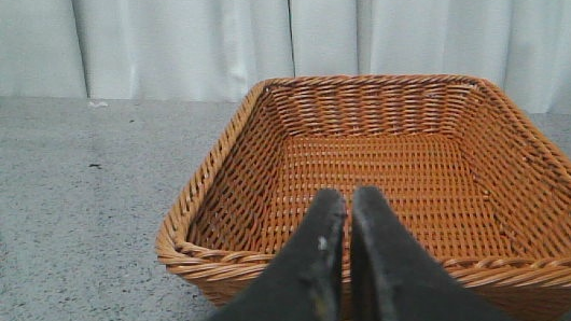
Q1. Sideways distance, fingertips to the brown wicker basket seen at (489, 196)?
A1. Right: 11.5 centimetres

Q2. how far forward along the approach axis is the brown wicker basket relative to the finger tips
A2. Roughly 26.0 centimetres

